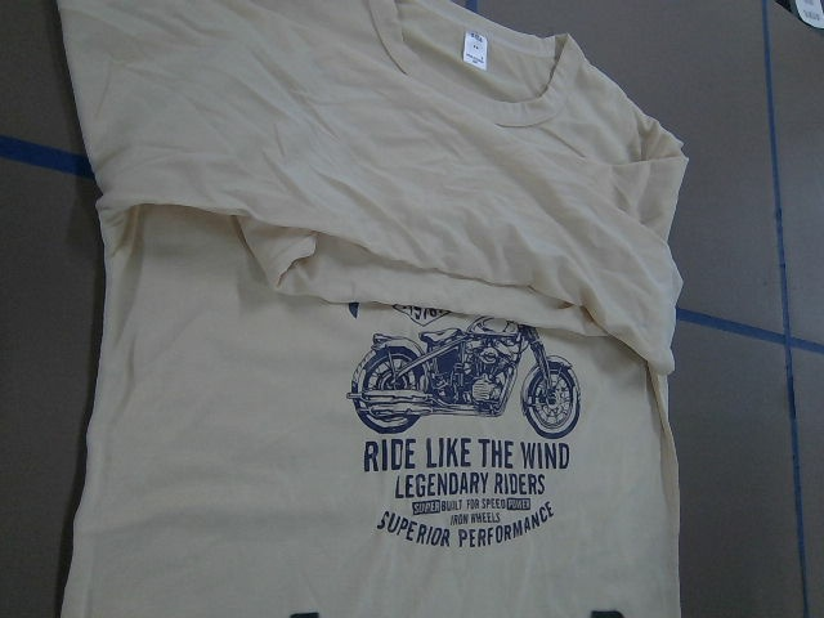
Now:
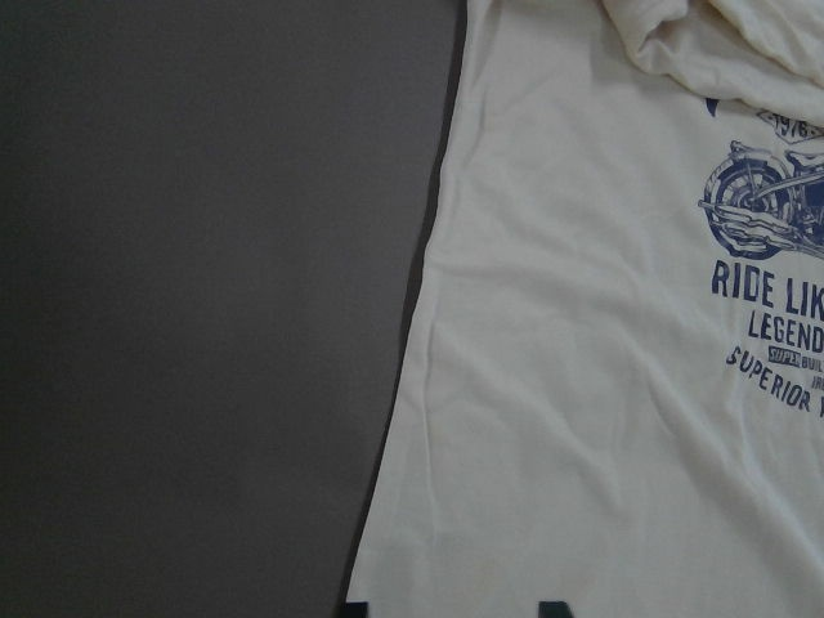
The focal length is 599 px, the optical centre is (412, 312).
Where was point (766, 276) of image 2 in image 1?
[409, 442]
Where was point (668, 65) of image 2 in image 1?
[307, 289]
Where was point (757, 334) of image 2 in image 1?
[403, 494]
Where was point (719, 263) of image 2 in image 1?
[368, 443]
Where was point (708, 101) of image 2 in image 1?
[350, 304]
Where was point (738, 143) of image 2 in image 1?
[379, 335]
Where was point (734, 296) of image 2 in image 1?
[383, 469]
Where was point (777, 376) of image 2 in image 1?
[421, 525]
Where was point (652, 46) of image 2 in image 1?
[290, 276]
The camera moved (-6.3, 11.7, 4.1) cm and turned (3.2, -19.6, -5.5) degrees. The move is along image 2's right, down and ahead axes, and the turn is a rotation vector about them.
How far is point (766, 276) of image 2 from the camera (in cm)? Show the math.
Same point in image 1: (409, 442)
Lens distortion: small
With the camera's turn undone = (409, 442) rotated by (-3.2, 19.6, 5.5) degrees = (608, 496)
Shift in y = 496 - 276 = 220 px
Pixels from centre = 496 - 312 = 184 px
Depth = (focal length * move down - pixels from centre * move ahead) / shift = (599 * 11.7 - 184 * 4.1) / 220 = (7008.3 - 754.4) / 220 = 6253.9 / 220 = 28.4 cm
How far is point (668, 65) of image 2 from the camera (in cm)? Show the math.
Same point in image 1: (307, 289)
Lens distortion: small
With the camera's turn undone = (307, 289) rotated by (-3.2, 19.6, 5.5) degrees = (515, 323)
Shift in y = 323 - 65 = 258 px
Pixels from centre = 323 - 312 = 11 px
Depth = (focal length * move down - pixels from centre * move ahead) / shift = (599 * 11.7 - 11 * 4.1) / 258 = (7008.3 - 45.1) / 258 = 6963.2 / 258 = 27.0 cm
